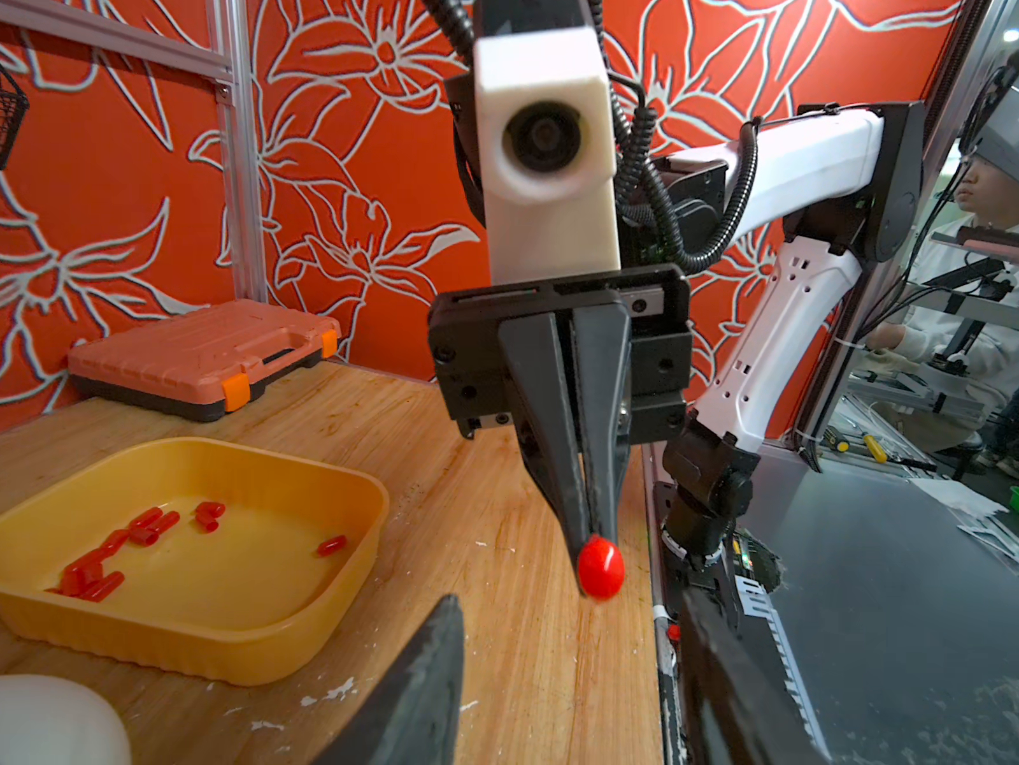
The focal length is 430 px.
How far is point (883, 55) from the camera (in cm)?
57.6
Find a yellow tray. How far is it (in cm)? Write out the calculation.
Pixel: (230, 604)
Edges: (143, 664), (192, 438)
Apparent size = sqrt((192 - 143)^2 + (664 - 438)^2) = 231 px
True size: about 19.0 cm
Depth = focal length * true size / apparent size = 430 * 19.0 / 231 = 35.4 cm
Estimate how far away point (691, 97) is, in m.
0.617
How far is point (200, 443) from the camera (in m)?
0.410
